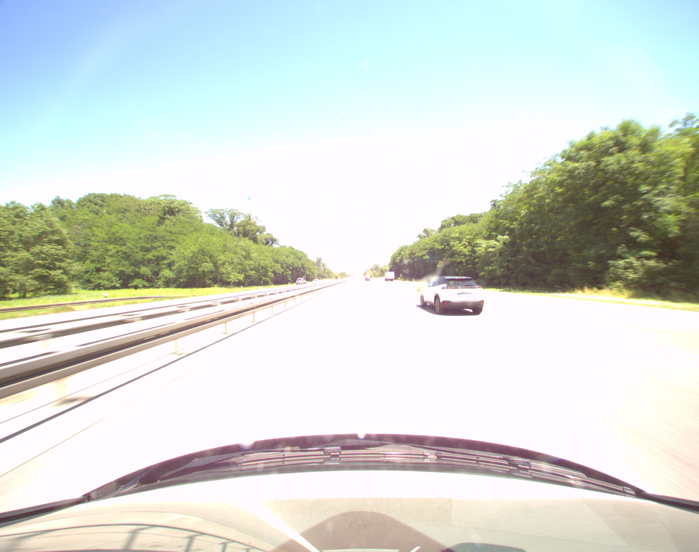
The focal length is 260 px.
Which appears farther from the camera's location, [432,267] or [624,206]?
[432,267]

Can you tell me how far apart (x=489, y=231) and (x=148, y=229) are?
73.0m

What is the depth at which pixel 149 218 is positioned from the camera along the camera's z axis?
63415 mm

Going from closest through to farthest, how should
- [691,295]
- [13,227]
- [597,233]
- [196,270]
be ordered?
1. [691,295]
2. [597,233]
3. [13,227]
4. [196,270]

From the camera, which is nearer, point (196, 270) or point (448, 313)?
point (448, 313)

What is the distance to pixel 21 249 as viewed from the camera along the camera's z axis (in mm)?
36906

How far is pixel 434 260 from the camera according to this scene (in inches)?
2691

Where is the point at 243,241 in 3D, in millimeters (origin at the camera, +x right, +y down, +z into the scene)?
(-27823, -8073, 65534)

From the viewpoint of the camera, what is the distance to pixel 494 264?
31.4 m

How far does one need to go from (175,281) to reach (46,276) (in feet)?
99.1

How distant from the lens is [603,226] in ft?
66.1

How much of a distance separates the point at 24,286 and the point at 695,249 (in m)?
67.8

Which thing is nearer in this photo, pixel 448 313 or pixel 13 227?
pixel 448 313

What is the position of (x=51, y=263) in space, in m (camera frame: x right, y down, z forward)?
(-45.21, -1.59, 38.99)

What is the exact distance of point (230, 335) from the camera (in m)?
7.29

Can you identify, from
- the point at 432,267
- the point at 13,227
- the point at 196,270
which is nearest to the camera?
the point at 13,227

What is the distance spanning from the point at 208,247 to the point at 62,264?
23.0 meters

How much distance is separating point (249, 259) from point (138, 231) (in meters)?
25.0

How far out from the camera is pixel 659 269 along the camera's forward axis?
56.3ft

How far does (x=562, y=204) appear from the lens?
23.1 meters

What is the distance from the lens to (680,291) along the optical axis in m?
15.2

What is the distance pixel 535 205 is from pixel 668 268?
14.0 meters

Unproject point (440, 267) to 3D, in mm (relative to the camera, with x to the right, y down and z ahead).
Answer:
(19577, -1615, 59411)
